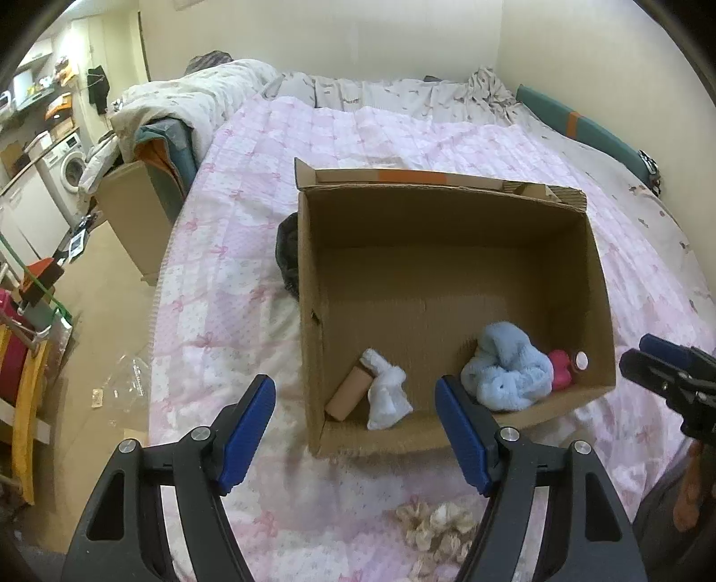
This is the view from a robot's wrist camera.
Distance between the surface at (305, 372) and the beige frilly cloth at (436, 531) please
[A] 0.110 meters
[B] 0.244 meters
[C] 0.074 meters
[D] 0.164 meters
D
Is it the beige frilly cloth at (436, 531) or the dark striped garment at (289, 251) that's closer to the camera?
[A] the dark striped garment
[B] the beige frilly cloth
B
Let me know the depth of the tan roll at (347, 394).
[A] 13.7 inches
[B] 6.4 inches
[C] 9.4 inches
C
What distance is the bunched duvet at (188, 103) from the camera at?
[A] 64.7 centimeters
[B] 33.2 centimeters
B
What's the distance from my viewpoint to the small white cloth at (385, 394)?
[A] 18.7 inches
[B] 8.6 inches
B
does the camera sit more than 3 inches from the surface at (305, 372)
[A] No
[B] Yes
B
